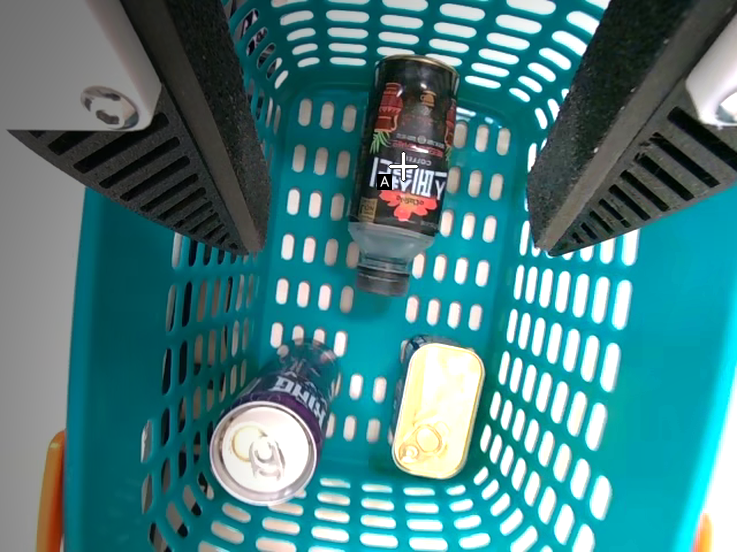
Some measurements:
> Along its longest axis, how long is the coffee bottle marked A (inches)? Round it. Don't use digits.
Six inches.
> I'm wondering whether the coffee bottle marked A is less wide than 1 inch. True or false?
False.
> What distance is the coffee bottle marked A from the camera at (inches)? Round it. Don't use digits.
Twelve inches.
